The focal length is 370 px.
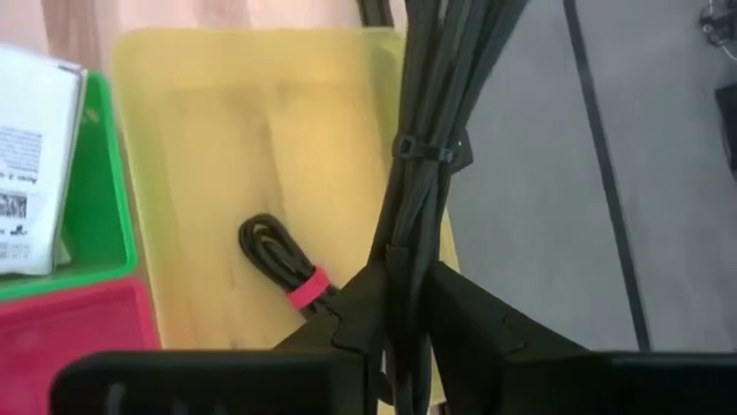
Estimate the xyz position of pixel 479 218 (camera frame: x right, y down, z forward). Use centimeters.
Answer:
(33.2, 2.4, 113.8)

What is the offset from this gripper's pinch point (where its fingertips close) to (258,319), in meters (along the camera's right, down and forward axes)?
(-0.092, 0.061, 0.163)

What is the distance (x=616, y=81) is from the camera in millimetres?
1409

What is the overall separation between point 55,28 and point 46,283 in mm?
177

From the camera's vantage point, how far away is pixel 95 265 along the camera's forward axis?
209 millimetres

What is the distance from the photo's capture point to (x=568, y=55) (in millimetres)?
1338

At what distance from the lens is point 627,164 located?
4.545 ft

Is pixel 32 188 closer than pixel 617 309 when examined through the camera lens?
Yes

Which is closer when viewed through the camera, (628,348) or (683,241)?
(628,348)

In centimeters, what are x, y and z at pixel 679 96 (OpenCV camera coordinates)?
(127.3, -47.0, 152.3)

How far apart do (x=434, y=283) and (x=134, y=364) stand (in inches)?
2.69

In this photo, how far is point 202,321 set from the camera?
258mm

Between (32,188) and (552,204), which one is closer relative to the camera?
(32,188)

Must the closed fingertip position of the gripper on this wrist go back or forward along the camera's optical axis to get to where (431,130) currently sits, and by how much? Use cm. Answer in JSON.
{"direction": "back", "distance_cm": 2.4}

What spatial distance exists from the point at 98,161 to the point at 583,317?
1399mm

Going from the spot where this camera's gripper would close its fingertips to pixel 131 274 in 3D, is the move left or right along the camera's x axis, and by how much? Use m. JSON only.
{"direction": "left", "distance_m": 0.142}

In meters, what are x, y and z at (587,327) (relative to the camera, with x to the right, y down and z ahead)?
(0.727, 0.392, 1.241)

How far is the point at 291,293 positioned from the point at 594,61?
155.6cm

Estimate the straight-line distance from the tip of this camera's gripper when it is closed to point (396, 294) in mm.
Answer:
17

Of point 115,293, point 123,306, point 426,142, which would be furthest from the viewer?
point 123,306

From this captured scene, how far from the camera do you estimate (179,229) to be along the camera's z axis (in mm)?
257

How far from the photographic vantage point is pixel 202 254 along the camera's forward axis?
26.2 centimetres

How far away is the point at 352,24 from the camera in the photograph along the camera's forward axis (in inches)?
12.82

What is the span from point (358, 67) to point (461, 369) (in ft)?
0.865

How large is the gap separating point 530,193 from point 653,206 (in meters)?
0.590

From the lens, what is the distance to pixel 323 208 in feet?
0.963

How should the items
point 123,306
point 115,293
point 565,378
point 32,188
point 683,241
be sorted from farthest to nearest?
point 683,241, point 123,306, point 115,293, point 32,188, point 565,378
